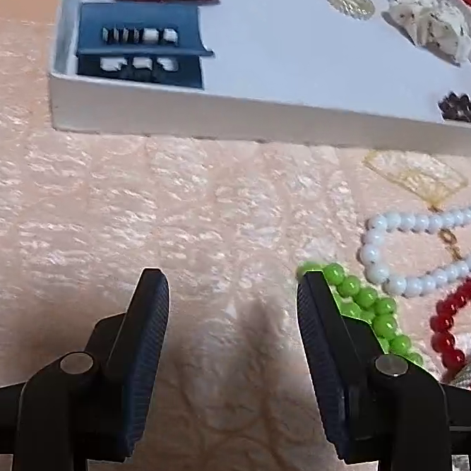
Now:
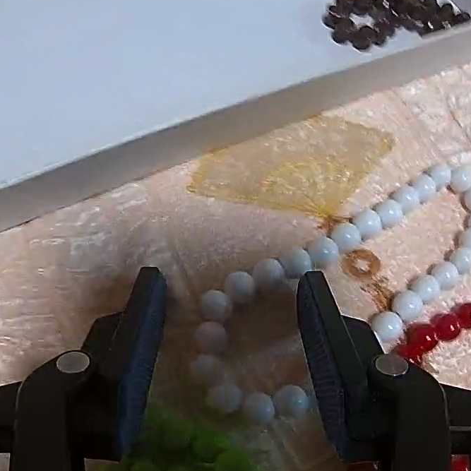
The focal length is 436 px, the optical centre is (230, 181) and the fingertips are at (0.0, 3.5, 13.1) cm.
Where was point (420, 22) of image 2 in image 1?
out of view
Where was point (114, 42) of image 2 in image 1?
[320, 65]
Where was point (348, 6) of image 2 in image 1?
[455, 101]
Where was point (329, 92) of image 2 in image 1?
[438, 141]
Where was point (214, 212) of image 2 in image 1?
[375, 179]
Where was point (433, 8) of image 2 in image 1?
out of view
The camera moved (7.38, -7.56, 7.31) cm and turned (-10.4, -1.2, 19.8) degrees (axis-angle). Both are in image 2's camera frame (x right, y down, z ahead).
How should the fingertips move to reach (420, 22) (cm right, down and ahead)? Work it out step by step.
Match in image 1: out of view, so can't triangulate
Estimated depth ≈ 18.0 cm
Right of the camera ≈ 8.9 cm
Down from the camera ≈ -7.4 cm
From the fingertips = (right, down, depth) − fingertips = (8.9, -7.4, 18.0) − (0.0, 3.5, 13.1) = (8.9, -10.9, 4.9) cm
If I closed now, would that point be between the fingertips? no
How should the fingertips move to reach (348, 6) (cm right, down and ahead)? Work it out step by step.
Match in image 1: (455, 101)
Lens distortion: too large to triangulate
Estimated depth ≈ 17.7 cm
Right of the camera ≈ 5.2 cm
Down from the camera ≈ -7.7 cm
From the fingertips = (right, down, depth) − fingertips = (5.2, -7.7, 17.7) − (0.0, 3.5, 13.1) = (5.2, -11.2, 4.6) cm
If I closed now, would that point be between the fingertips? no
